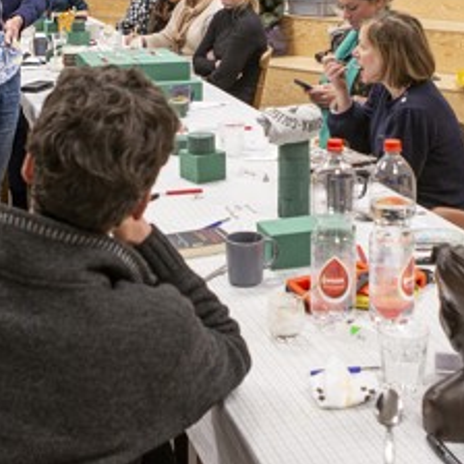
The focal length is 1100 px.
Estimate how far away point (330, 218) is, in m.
2.13
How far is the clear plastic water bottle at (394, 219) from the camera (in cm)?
233.4
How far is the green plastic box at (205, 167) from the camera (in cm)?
323.2
